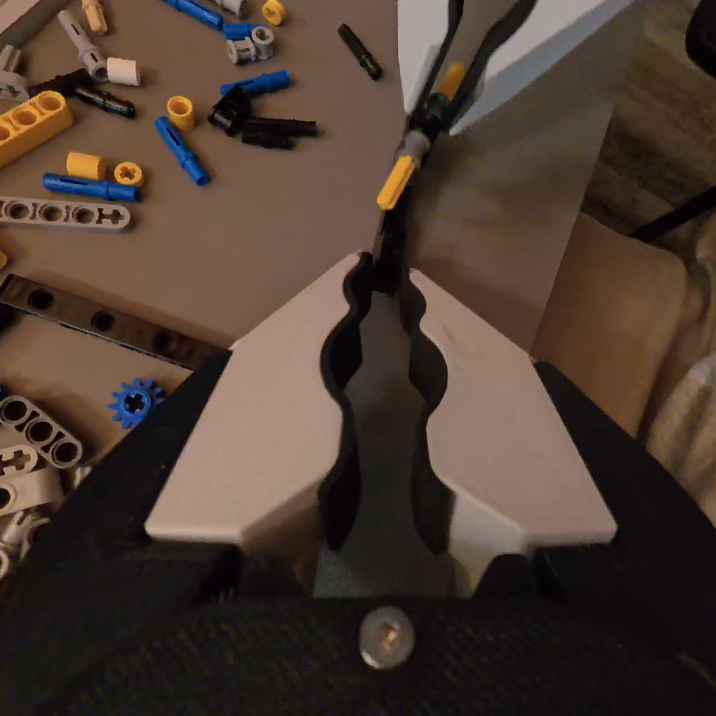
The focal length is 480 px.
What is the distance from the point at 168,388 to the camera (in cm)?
14.1

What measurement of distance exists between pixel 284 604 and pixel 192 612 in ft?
0.034

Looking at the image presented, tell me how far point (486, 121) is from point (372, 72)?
50 millimetres

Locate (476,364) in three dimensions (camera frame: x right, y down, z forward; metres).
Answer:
(0.024, 0.001, 0.093)

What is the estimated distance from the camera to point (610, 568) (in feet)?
0.200

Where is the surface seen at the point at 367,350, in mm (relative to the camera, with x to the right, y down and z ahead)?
(4, -4, 155)

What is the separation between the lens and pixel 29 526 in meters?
0.122

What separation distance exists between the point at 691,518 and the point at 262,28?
184 mm

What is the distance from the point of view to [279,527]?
2.71 inches

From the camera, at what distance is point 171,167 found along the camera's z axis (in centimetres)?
15.1

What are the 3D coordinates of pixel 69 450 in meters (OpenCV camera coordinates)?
(-0.073, 0.022, 0.132)

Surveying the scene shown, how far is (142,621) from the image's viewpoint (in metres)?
0.060

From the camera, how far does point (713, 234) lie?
0.833 ft

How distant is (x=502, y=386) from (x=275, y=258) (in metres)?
0.092

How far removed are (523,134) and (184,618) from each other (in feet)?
0.642

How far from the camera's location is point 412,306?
124mm

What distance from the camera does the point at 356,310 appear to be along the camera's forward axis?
0.357 ft
